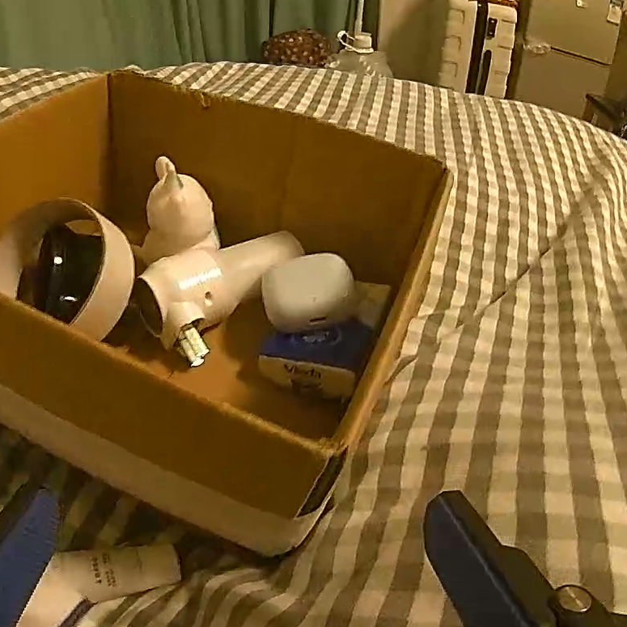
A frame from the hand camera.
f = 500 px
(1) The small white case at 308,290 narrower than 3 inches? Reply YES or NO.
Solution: YES.
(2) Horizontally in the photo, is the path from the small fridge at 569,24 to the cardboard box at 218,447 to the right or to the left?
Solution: left
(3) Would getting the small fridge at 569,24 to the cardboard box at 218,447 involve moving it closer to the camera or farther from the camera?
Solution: closer
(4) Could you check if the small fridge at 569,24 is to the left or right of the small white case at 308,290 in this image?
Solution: right
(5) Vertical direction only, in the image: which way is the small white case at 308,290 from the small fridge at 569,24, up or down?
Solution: down
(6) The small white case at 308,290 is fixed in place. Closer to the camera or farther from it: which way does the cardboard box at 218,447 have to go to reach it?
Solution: farther
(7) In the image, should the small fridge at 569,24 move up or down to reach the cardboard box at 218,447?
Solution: down
